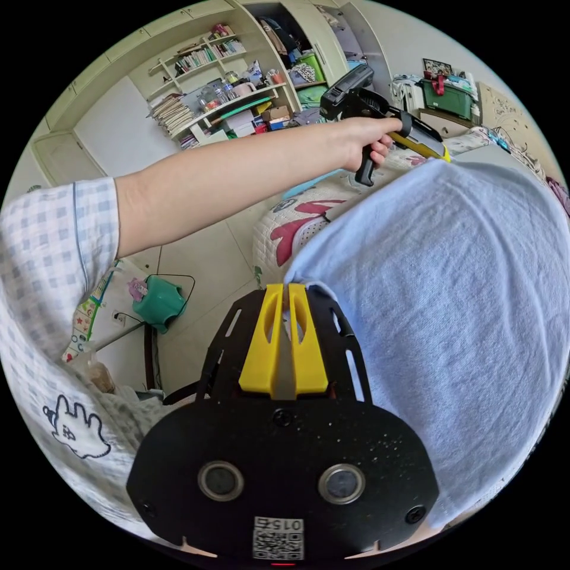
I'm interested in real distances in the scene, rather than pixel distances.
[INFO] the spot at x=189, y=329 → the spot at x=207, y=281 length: 0.5 m
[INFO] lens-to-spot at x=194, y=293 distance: 1.6 m
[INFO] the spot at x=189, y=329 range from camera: 1.4 m
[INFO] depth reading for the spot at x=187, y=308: 1.5 m
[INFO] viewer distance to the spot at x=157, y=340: 1.4 m
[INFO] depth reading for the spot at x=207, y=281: 1.6 m
